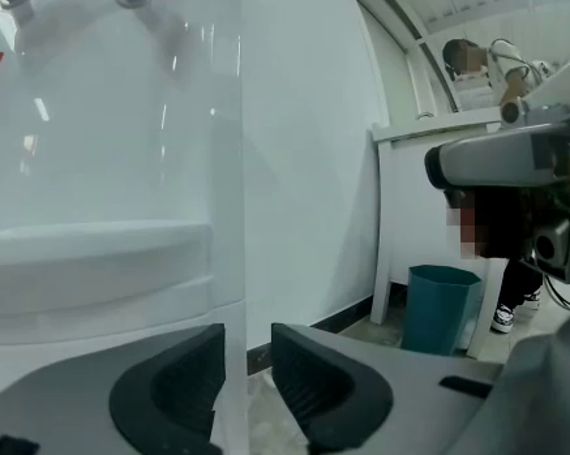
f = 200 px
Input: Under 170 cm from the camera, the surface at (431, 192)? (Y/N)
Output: Y
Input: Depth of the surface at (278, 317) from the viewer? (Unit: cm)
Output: 52.7 cm
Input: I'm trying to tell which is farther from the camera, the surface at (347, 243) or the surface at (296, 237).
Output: The surface at (347, 243)
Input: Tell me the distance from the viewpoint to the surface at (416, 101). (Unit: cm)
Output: 186.6 cm
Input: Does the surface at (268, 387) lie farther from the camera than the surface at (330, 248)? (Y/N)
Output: N
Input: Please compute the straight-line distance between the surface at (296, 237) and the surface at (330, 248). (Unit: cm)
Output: 15.4 cm
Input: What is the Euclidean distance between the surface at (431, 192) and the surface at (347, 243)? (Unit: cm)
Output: 37.7 cm
